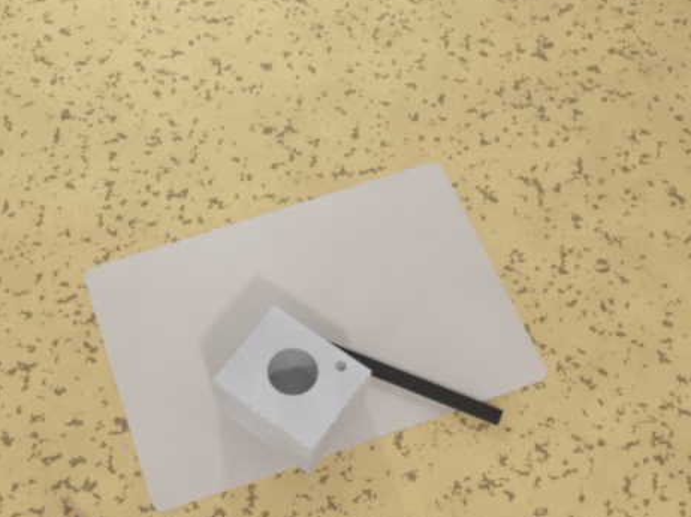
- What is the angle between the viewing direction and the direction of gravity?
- 28 deg
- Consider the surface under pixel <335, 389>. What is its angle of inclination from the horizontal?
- 0 deg
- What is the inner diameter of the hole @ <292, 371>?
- 4.2 centimetres
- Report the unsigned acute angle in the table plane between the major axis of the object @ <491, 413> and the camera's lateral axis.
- 22 deg
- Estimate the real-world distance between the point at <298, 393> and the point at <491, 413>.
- 17.0 centimetres
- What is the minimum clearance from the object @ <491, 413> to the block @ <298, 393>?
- 0.5 centimetres
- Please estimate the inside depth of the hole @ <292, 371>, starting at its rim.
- 4.5 centimetres
